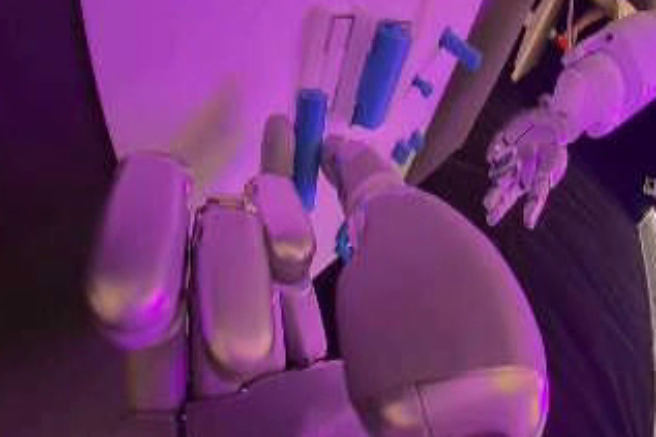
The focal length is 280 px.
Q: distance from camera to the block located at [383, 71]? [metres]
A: 0.169 metres
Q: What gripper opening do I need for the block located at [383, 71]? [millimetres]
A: 25 millimetres
